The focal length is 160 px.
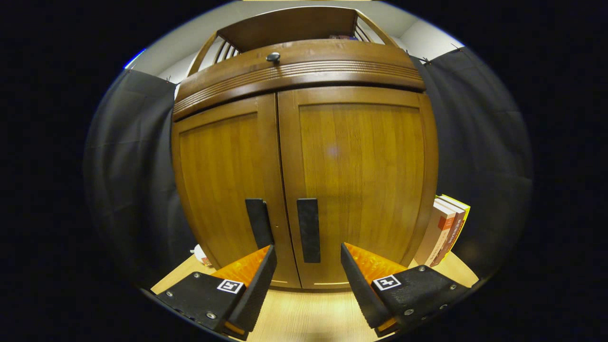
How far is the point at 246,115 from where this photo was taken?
0.782 feet

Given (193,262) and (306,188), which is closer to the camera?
(306,188)

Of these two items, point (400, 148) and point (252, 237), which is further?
point (252, 237)

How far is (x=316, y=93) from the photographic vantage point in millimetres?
215

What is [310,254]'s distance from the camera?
0.25m

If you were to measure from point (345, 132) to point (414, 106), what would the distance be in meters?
0.15

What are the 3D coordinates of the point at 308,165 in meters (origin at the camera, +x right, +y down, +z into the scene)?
(0.005, -0.017, 0.245)

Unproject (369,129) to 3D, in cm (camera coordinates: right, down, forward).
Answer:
(10.5, -8.2, 22.0)

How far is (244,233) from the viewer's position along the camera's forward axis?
0.960 feet

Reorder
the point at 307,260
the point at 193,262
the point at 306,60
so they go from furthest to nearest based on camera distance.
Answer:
the point at 193,262 → the point at 307,260 → the point at 306,60

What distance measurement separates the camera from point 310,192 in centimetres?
25.4

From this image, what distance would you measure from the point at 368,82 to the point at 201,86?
35.3 cm

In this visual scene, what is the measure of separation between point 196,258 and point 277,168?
0.64m

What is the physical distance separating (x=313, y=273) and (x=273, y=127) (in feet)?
1.24

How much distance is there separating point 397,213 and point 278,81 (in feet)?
1.14

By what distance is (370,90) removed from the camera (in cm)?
20.1

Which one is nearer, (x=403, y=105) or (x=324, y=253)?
(x=403, y=105)

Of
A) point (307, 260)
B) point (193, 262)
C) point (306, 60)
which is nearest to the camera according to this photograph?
point (306, 60)

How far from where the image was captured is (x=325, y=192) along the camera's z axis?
251 mm

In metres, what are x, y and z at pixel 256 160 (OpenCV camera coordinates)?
(-0.085, -0.027, 0.254)

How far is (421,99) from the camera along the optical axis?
18.7 cm

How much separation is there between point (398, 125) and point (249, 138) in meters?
0.26

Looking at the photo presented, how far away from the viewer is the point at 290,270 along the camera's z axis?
0.30 m
